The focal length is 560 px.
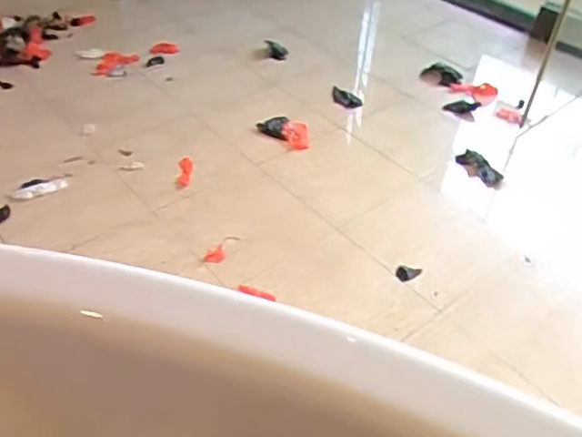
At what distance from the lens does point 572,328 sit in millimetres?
1163

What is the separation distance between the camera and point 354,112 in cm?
157.0

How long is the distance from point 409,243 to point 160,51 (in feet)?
3.303

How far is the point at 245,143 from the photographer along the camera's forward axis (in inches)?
56.93

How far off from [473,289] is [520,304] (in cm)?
9.2

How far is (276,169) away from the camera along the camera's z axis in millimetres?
1375

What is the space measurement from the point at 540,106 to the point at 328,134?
0.744 metres

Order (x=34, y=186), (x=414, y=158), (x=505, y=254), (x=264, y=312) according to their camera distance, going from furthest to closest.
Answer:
(x=414, y=158) > (x=34, y=186) > (x=505, y=254) > (x=264, y=312)

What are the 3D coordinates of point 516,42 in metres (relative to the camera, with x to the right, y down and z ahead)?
(0.829, -0.648, 2.052)

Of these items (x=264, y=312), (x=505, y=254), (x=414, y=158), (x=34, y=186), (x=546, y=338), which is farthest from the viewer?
(x=414, y=158)

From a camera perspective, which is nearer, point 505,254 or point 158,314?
point 158,314

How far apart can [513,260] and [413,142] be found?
45.7 cm

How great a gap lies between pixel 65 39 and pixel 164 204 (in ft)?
2.932

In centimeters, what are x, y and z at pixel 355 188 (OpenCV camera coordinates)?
(15.5, -7.2, 135.1)

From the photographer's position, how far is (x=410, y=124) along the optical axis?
1537 millimetres

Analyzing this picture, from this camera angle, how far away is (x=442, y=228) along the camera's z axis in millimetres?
1264

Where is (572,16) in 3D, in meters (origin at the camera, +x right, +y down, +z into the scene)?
(0.930, -0.666, 1.841)

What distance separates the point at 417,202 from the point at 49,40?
132.9cm

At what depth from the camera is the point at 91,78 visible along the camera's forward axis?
1682mm

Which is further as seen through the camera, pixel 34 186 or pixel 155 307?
pixel 34 186

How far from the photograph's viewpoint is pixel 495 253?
1187mm

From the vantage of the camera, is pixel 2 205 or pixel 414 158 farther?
pixel 414 158

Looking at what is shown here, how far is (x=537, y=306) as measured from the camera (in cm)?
111.6
